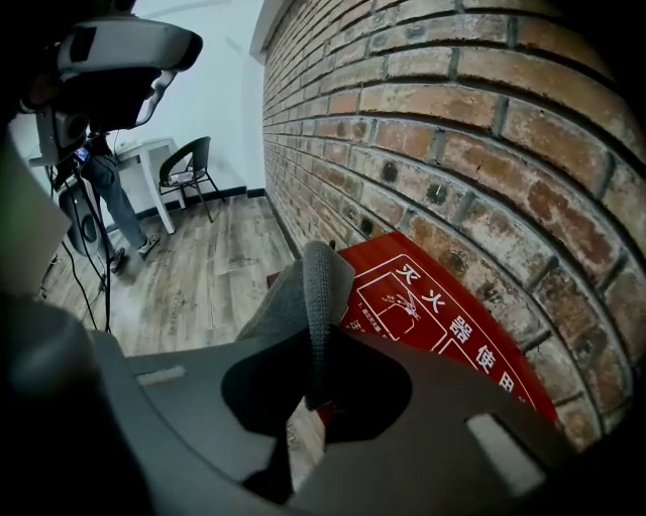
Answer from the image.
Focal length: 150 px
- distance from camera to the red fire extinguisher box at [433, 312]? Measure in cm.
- 11.9 cm
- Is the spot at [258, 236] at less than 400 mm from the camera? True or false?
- False
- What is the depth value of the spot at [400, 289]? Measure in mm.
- 138 mm
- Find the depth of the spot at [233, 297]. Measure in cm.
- 66.5 cm
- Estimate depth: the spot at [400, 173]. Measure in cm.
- 20.5 cm
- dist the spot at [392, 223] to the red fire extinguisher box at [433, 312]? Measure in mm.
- 169 mm
